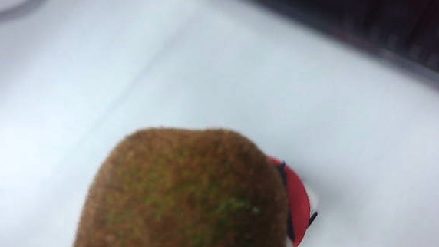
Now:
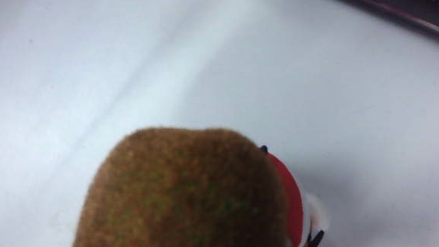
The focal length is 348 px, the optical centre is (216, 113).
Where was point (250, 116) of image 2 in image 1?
[253, 121]
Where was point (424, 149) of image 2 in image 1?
[385, 142]
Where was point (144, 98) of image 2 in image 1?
[166, 108]
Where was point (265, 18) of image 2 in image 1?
[262, 45]
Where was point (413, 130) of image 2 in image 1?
[376, 128]
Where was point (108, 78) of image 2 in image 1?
[135, 93]
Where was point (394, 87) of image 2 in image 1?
[361, 97]
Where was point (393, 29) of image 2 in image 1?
[358, 54]
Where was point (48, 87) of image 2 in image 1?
[83, 101]
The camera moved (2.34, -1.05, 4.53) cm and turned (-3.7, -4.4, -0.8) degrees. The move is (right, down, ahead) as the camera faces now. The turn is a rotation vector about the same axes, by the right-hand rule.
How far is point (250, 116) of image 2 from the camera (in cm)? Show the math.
In image 1: (253, 121)
Lens distortion: small
Corrected for the turn = (253, 121) rotated by (3.7, 4.4, 0.8) degrees = (280, 99)
Disparity in x = 280 − 250 = 30 px
Pixels from centre = 280 − 216 = 64 px
Depth = (focal length × move right − pixels from centre × move ahead) ÷ disparity = (348 × 2.34 − 64 × 4.53) ÷ 30 = (814.32 − 289.92) ÷ 30 = 524.4 ÷ 30 = 17.5 cm
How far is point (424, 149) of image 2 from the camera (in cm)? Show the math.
In image 1: (385, 142)
Lens distortion: small
Corrected for the turn = (385, 142) rotated by (3.7, 4.4, 0.8) degrees = (418, 123)
Disparity in y = 123 − 149 = -26 px
Pixels from centre = 123 − 113 = 10 px
Depth = (focal length × move down − pixels from centre × move ahead) ÷ disparity = (348 × (-1.05) − 10 × 4.53) ÷ (-26) = (-365.4 − 45.3) ÷ (-26) = -410.7 ÷ (-26) = 15.8 cm
